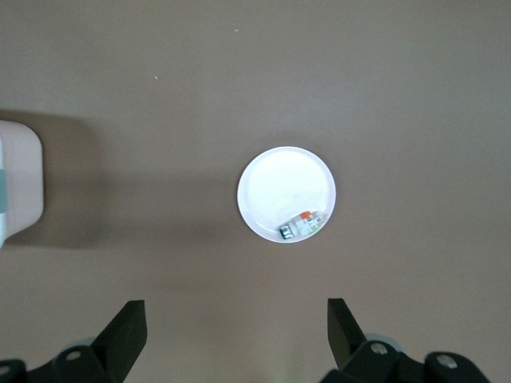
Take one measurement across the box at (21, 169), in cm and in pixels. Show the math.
Physical size ≈ 18.3 cm
Edge pixels: (21, 124), (21, 230)
Size in pixels = 230 - 124 = 106 px
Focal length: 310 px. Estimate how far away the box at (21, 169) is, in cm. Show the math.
Distance from the camera = focal length × physical size / size in pixels = 310 × 18.3 / 106 = 53.5 cm
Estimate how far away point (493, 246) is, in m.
0.622
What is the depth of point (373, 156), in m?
0.588
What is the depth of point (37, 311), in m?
0.635
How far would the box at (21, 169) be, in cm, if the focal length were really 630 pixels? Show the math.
Distance from the camera = focal length × physical size / size in pixels = 630 × 18.3 / 106 = 108.8 cm
